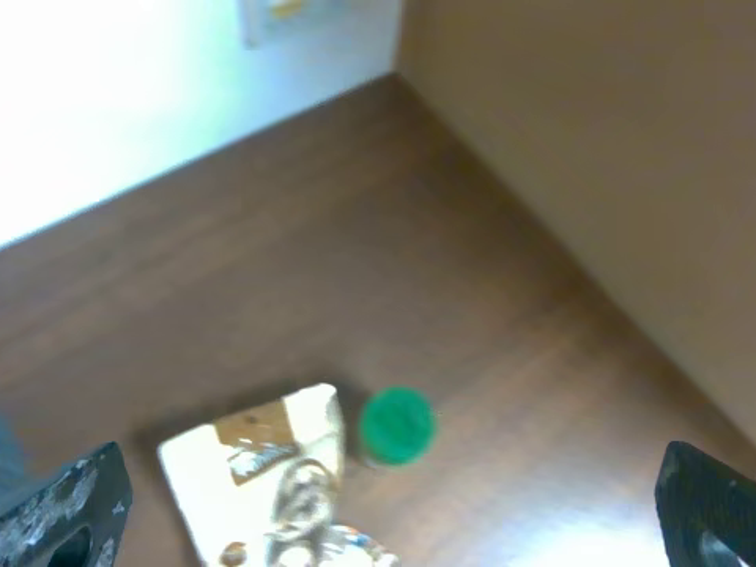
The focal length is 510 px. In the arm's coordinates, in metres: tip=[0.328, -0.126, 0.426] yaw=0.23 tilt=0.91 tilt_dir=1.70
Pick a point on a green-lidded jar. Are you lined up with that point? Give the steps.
Green-lidded jar: pixel (396, 418)
Where the gripper would land if lowered vertically: (335, 528)
Error right in the image: about 0.046 m
Error up in the image: about 0.088 m
Image right, in the arm's axes = (cos(yaw), sin(yaw)) = (cos(0.23), sin(0.23)) = (0.974, 0.228)
Image up, in the arm's axes = (-sin(yaw), cos(yaw)) = (-0.228, 0.974)
Move = error right * image right + error up * image up = 0.046 * (0.974, 0.228) + 0.088 * (-0.228, 0.974) = (0.025, 0.096) m
Goal = tip + move = (0.328, -0.126) + (0.025, 0.096) = (0.353, -0.030) m
Distance to move = sqrt(0.025^2 + 0.096^2) = 0.099 m
Lined up (within 0.02 m)? 0.099 >= 0.02, so no
